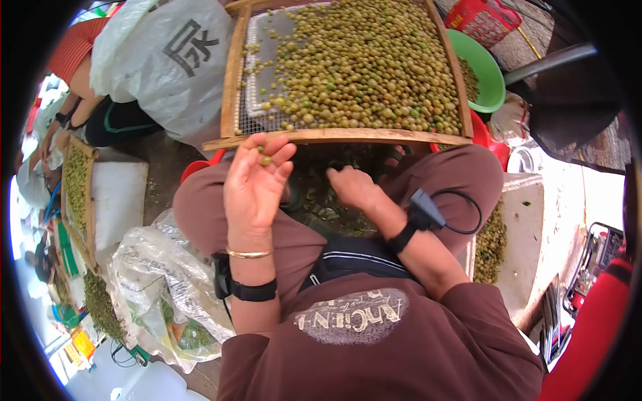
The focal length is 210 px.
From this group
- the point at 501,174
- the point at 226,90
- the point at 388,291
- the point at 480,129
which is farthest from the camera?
the point at 480,129

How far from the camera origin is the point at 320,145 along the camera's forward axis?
64.7 cm

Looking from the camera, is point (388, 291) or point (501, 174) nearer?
point (388, 291)

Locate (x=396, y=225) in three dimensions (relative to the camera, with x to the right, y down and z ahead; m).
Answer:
(0.107, 0.023, 0.303)

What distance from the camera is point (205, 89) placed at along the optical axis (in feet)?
1.265

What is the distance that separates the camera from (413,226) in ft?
0.956

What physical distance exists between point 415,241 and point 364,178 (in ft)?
0.463

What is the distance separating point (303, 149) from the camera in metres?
0.661

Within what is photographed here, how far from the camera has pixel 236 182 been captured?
0.213 meters

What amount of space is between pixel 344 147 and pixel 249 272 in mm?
520

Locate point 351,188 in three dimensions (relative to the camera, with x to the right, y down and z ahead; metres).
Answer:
(0.041, -0.036, 0.340)

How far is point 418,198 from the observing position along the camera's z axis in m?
0.288

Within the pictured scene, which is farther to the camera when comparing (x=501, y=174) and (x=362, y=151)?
(x=362, y=151)

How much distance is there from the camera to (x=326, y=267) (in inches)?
12.81

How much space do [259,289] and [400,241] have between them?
217mm

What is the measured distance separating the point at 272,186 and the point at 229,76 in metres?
0.312

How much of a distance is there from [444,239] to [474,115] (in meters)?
0.558

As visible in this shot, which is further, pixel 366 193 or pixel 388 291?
pixel 366 193

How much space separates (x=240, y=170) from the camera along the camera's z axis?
21.3 centimetres

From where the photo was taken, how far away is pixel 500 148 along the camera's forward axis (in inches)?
23.49

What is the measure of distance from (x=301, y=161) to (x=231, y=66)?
0.385m

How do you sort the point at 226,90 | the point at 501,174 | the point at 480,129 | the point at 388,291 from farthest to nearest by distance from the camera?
the point at 480,129 > the point at 226,90 > the point at 501,174 > the point at 388,291

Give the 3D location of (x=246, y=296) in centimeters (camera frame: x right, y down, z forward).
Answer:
(-11.0, 11.8, 25.0)
